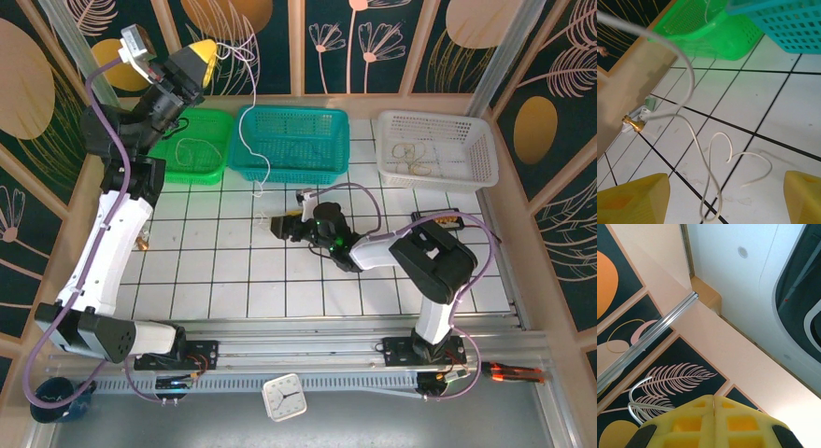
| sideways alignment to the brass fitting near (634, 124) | 206 millimetres to the left |
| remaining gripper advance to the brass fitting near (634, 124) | 303 millimetres |
